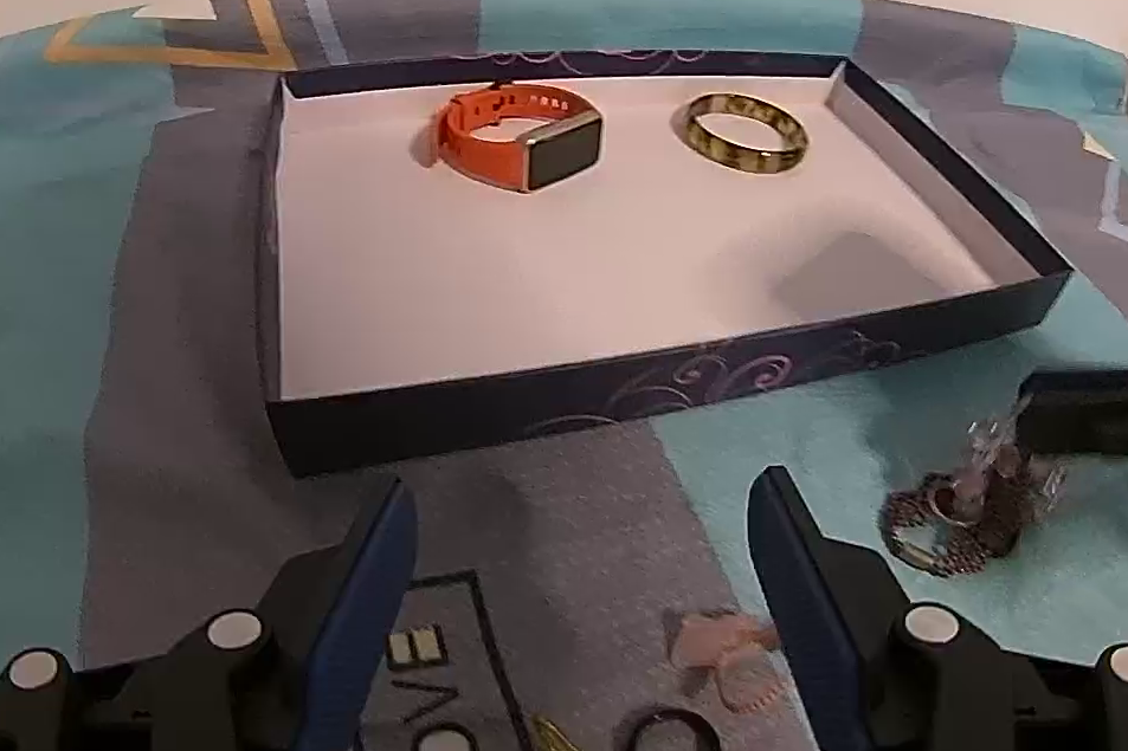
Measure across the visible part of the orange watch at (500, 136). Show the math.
True size: about 6.6 cm
Endpoints: (436, 134), (600, 140)
Size in pixels = sqrt((600 - 436)^2 + (140 - 134)^2) = 164 px
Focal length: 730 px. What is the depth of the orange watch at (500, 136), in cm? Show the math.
Distance from the camera = focal length * true size / size in pixels = 730 * 6.6 / 164 = 29.4 cm
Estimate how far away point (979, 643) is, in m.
0.068
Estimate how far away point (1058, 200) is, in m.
0.352
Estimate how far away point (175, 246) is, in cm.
24.0
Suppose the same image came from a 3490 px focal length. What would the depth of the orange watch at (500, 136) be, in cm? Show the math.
Distance from the camera = focal length * true size / size in pixels = 3490 * 6.6 / 164 = 140.5 cm
